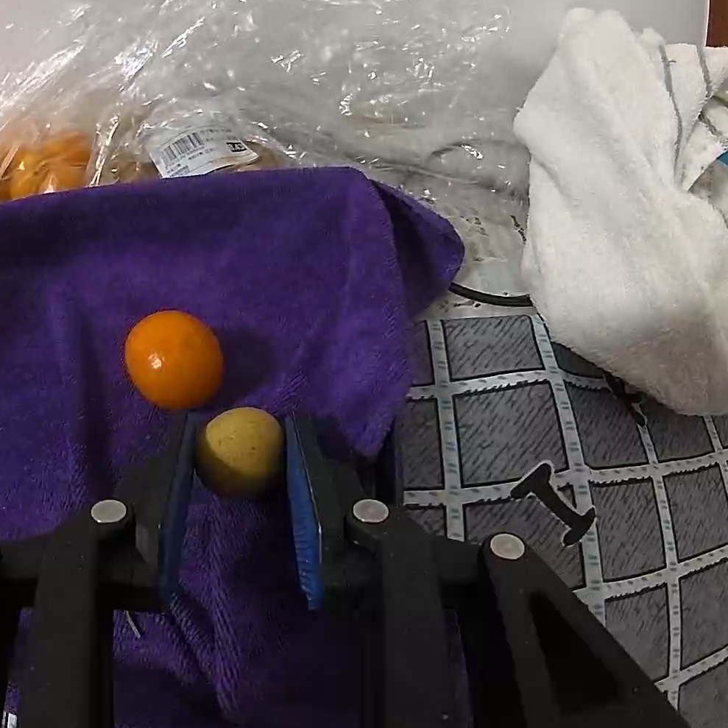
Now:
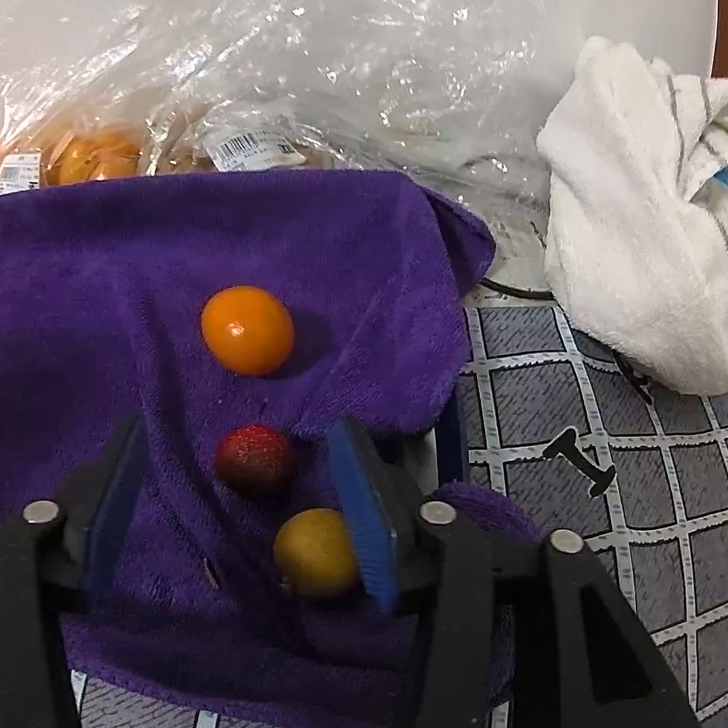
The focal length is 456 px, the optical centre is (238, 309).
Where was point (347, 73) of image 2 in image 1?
[302, 61]
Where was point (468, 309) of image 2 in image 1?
[431, 322]
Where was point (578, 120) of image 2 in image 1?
[557, 100]
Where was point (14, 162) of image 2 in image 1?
out of view
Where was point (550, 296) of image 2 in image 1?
[529, 302]
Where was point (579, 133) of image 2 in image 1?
[559, 115]
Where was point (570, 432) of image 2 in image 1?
[545, 467]
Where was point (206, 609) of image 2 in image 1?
[128, 658]
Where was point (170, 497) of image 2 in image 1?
hidden
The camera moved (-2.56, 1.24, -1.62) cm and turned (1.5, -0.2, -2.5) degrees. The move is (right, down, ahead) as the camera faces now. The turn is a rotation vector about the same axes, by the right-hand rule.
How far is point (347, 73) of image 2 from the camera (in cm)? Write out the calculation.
Same point in image 1: (302, 61)
Lens distortion: too large to triangulate
Depth ≈ 26.1 cm
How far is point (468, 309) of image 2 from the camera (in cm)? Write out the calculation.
Same point in image 1: (431, 322)
Lens distortion: too large to triangulate
Depth ≈ 18.2 cm
